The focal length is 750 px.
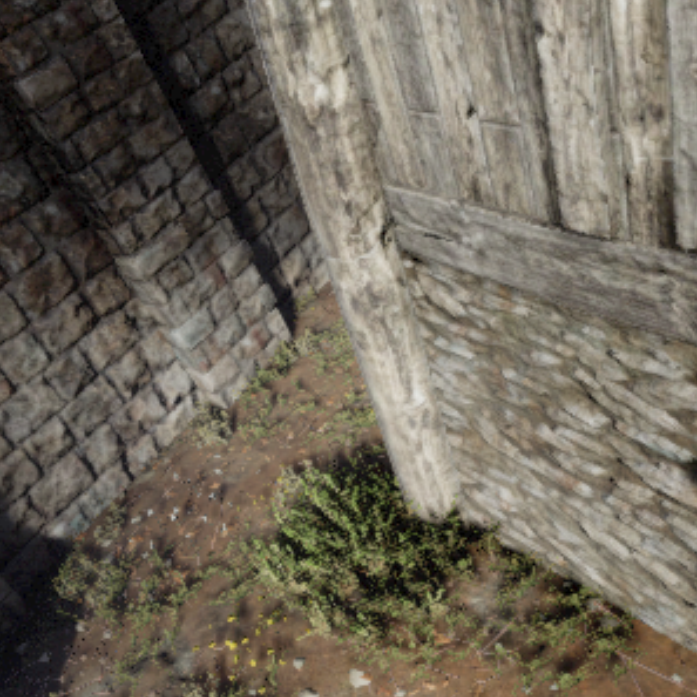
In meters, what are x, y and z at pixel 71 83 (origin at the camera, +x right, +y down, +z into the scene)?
(-2.61, -2.48, 6.66)

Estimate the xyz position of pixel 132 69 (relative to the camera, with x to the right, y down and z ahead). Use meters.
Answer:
(-2.16, -2.77, 7.14)

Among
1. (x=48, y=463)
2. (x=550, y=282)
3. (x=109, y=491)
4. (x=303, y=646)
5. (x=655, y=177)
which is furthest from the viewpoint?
(x=109, y=491)

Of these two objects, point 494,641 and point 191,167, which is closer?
point 494,641

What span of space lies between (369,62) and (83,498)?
594 centimetres

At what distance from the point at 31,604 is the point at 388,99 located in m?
6.26

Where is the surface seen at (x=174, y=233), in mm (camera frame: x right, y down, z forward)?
(-1880, -1228, 7769)

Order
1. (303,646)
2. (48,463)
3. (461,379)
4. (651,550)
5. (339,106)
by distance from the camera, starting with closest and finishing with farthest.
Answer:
(339,106) → (651,550) → (461,379) → (303,646) → (48,463)

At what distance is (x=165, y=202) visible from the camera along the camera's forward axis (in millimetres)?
7656

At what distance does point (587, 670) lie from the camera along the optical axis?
485 cm

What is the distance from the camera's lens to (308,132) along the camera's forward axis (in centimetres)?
405

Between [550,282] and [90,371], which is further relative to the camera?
[90,371]

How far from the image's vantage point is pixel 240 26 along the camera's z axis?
8.54 m

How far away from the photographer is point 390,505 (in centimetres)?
627

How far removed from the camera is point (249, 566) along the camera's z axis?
6.07 meters

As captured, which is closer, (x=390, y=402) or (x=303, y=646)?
(x=390, y=402)

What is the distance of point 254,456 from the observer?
7834 millimetres

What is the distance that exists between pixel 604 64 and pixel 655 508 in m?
2.37

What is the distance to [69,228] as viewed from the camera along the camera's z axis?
7.29 meters

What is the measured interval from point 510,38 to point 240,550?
16.9 feet

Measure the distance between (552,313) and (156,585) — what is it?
15.6ft

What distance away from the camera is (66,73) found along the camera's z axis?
260 inches

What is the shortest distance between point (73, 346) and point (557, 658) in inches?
207
